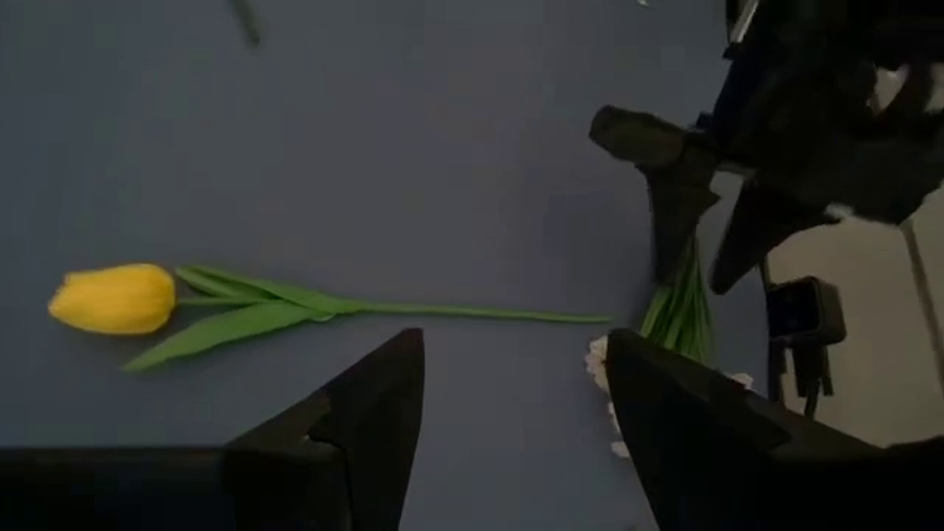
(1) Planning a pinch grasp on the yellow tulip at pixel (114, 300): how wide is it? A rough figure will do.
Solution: around 3 cm
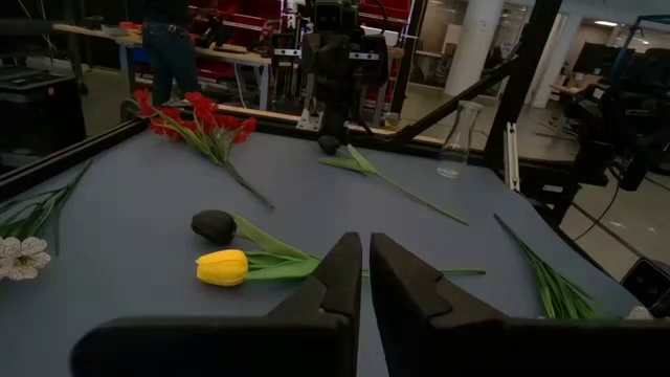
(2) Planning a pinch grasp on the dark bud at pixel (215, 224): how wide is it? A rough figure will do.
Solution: around 3 cm
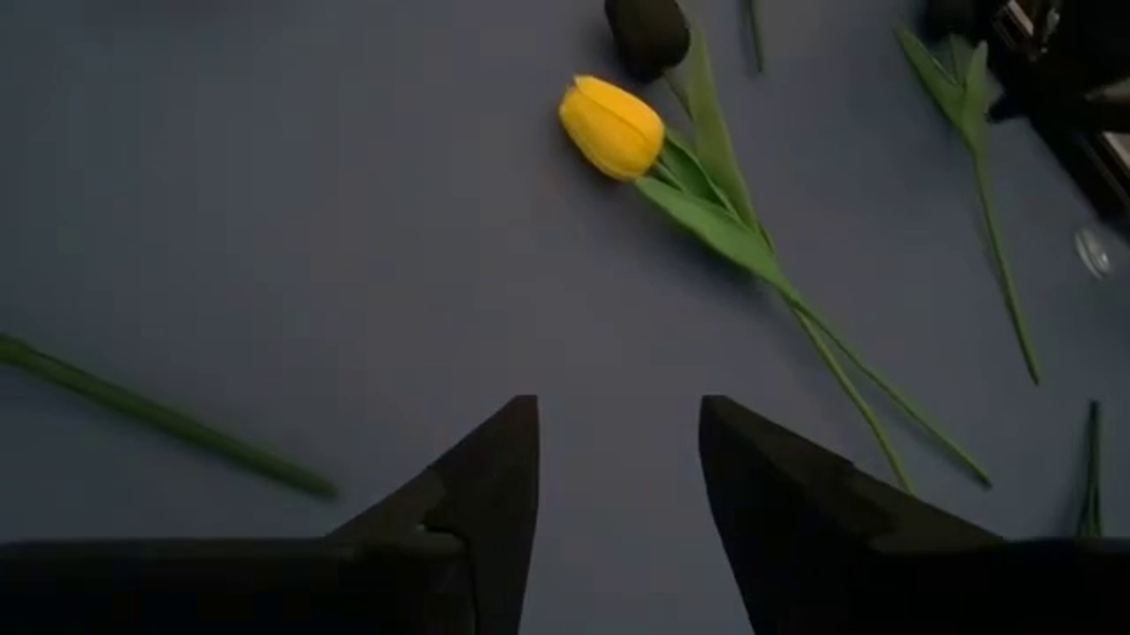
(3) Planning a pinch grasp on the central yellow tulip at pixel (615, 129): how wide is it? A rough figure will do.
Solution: around 5 cm
